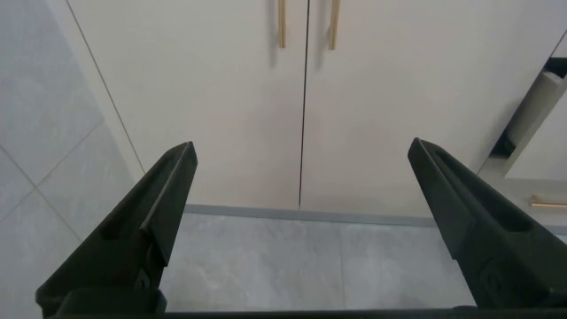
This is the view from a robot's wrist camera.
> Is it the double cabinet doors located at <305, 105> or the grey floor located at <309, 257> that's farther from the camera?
Between the double cabinet doors located at <305, 105> and the grey floor located at <309, 257>, the greater distance from the camera belongs to the grey floor.
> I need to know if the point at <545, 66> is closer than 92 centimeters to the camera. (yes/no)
yes
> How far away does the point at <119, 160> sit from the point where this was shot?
The point at <119, 160> sits 68.4 centimeters from the camera.
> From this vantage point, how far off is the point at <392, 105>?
The depth of the point at <392, 105> is 54.9 centimeters.
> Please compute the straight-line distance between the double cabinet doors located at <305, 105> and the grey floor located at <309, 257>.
The actual distance between the double cabinet doors located at <305, 105> and the grey floor located at <309, 257> is close to 44.7 centimeters.
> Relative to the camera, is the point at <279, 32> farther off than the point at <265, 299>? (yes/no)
no
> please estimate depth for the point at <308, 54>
The z-distance from the camera to the point at <308, 54> is 49.8 centimeters.
